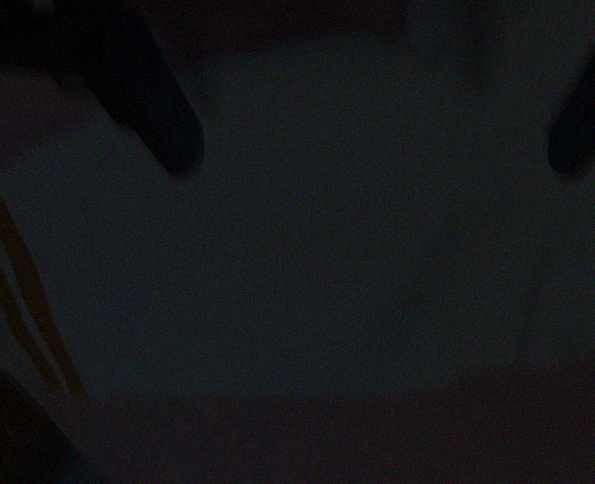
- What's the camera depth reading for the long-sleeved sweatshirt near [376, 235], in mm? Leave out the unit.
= 176
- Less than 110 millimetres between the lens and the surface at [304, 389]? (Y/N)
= N
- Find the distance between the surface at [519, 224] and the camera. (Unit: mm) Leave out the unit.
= 165
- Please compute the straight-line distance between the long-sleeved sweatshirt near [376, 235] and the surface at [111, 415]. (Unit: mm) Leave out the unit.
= 215
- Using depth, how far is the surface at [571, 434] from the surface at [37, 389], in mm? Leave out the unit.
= 383
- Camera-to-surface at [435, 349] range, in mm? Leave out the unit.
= 194
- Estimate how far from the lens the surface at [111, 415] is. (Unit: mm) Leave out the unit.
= 248
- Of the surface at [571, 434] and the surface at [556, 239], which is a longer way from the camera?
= surface at [571, 434]
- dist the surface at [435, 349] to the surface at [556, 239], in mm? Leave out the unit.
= 81
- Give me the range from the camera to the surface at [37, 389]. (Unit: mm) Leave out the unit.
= 245
